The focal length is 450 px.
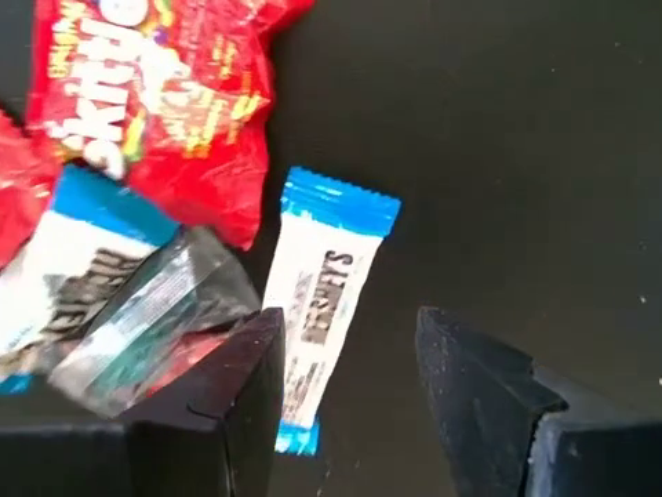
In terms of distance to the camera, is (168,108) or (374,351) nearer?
(168,108)

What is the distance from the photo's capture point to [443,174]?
0.133 m

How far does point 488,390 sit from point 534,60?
0.094 m

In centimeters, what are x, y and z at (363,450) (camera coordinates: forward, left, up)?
(16.9, -1.2, -7.6)

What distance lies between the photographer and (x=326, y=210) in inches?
5.07

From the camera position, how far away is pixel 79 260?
0.127 m

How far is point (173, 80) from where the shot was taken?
0.113 m

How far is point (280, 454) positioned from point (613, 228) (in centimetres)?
13.9

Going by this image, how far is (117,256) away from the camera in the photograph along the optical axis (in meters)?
0.128

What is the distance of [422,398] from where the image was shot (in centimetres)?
15.9

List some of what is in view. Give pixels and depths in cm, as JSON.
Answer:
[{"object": "blue-and-white bar", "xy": [320, 297], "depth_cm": 13.7}]

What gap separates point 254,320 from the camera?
0.093m

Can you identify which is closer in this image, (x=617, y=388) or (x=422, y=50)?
(x=422, y=50)

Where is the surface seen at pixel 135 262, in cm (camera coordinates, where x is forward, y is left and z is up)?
(13.0, 5.8, -0.4)

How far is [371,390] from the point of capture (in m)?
0.159

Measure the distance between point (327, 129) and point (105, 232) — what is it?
0.070 metres

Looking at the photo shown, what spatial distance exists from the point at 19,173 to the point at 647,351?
0.674ft
